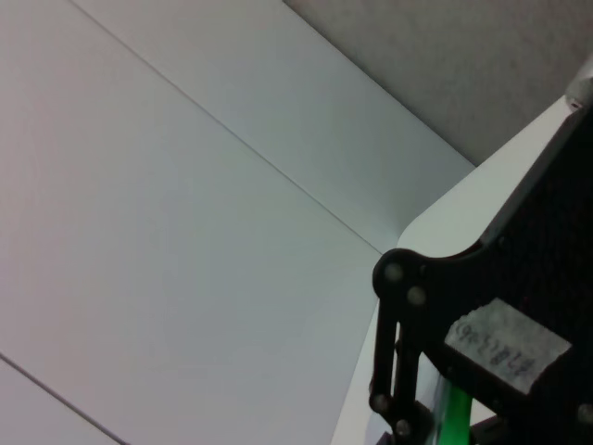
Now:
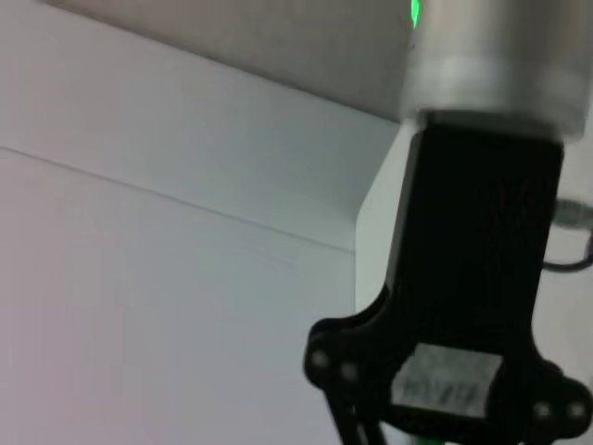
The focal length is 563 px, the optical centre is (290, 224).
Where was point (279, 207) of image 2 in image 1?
[336, 191]
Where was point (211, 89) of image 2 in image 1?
[312, 61]
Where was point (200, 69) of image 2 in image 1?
[308, 38]
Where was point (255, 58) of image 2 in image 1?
[362, 49]
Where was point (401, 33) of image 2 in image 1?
[510, 77]
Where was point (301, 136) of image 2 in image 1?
[378, 137]
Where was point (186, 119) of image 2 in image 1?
[280, 78]
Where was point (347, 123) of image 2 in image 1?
[424, 143]
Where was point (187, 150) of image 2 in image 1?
[271, 106]
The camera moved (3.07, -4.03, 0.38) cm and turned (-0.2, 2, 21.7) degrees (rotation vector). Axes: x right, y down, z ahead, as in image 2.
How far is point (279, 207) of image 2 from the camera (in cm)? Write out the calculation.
Same point in image 1: (336, 191)
Lens distortion: small
Corrected for the turn = (336, 191) rotated by (0.2, -2, -21.7) degrees = (301, 178)
Parallax in y = 178 - 207 = -29 px
Pixels from centre = 178 - 224 = -46 px
Depth = (focal length * move down - pixels from centre * move ahead) / parallax = (563 * (-4.03) - (-46) * 0.38) / (-29) = (-2268.89 - (-17.48)) / (-29) = -2251.41 / (-29) = 77.6 cm
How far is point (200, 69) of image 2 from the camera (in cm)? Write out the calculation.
Same point in image 1: (308, 38)
Lens distortion: small
Corrected for the turn = (308, 38) rotated by (0.2, -2, -21.7) degrees = (218, 46)
Parallax in y = 46 - 69 = -23 px
Pixels from centre = 46 - 224 = -178 px
Depth = (focal length * move down - pixels from centre * move ahead) / parallax = (563 * (-4.03) - (-178) * 0.38) / (-23) = (-2268.89 - (-67.64)) / (-23) = -2201.25 / (-23) = 95.7 cm
